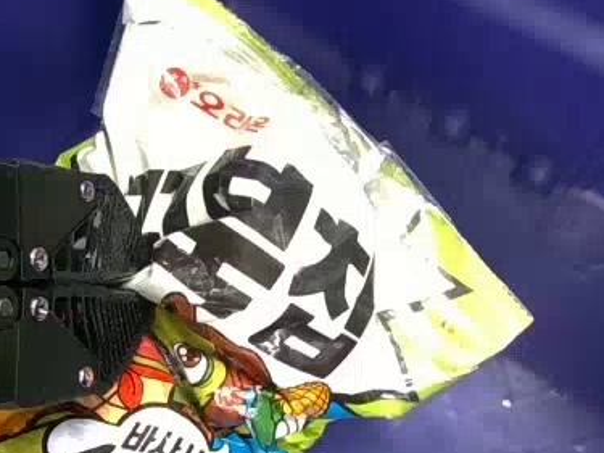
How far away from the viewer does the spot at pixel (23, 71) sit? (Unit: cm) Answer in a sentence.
It's roughly 29.3 cm from the lens.
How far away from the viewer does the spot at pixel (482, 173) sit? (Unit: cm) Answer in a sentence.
It's roughly 33.1 cm from the lens.
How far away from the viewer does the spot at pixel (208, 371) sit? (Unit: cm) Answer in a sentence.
It's roughly 16.2 cm from the lens.
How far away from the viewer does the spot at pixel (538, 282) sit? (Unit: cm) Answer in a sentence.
It's roughly 30.4 cm from the lens.
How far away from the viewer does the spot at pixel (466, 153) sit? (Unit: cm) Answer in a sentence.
It's roughly 33.6 cm from the lens.
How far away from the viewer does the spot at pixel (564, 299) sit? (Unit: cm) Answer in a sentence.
It's roughly 29.9 cm from the lens.
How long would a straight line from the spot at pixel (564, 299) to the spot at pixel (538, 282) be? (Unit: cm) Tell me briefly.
About 1.5 cm, straight-line.
